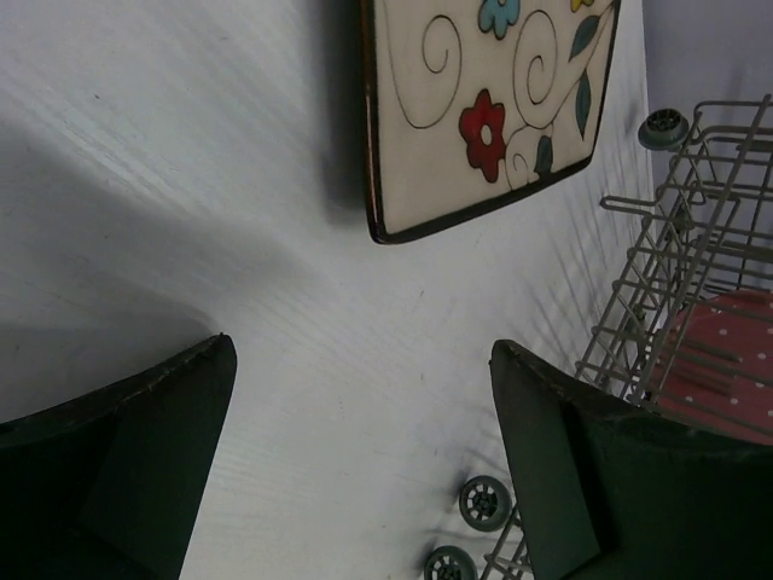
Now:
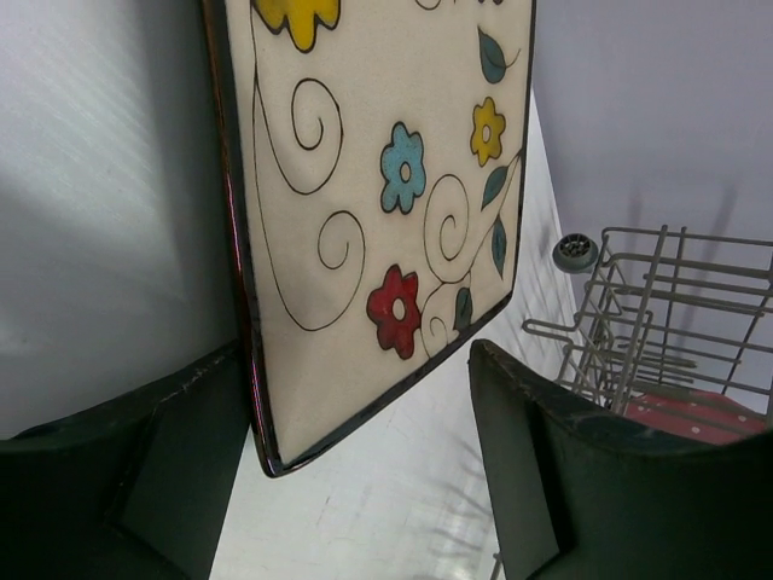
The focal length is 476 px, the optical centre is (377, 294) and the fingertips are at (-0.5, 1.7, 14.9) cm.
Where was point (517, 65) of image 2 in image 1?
out of view
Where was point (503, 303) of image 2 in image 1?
[583, 164]
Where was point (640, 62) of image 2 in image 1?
out of view
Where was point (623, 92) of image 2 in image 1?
out of view
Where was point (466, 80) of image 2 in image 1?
out of view
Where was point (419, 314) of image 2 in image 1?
[504, 146]
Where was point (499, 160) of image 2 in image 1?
[591, 8]
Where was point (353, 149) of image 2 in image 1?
out of view
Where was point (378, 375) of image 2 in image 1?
[466, 188]
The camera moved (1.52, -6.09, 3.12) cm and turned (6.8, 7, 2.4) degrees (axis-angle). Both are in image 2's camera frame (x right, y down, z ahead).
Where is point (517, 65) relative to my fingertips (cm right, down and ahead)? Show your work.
Same point in image 1: out of view, so can't triangulate
Depth by eye ~ 24.4 cm
Right of the camera ~ 7.3 cm
Down from the camera ~ -11.9 cm
Offset = (right, down, depth) - fingertips = (7.3, -11.9, 24.4) - (-0.5, 1.7, 14.9) = (7.8, -13.6, 9.5) cm
Between the fingers? no
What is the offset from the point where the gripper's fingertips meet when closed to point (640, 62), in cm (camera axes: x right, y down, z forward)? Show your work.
Same point in image 1: out of view, so can't triangulate
Depth by eye ~ 28.2 cm
Right of the camera ~ 15.8 cm
Down from the camera ~ -14.0 cm
Offset = (right, down, depth) - fingertips = (15.8, -14.0, 28.2) - (-0.5, 1.7, 14.9) = (16.3, -15.7, 13.3) cm
Between the fingers? no
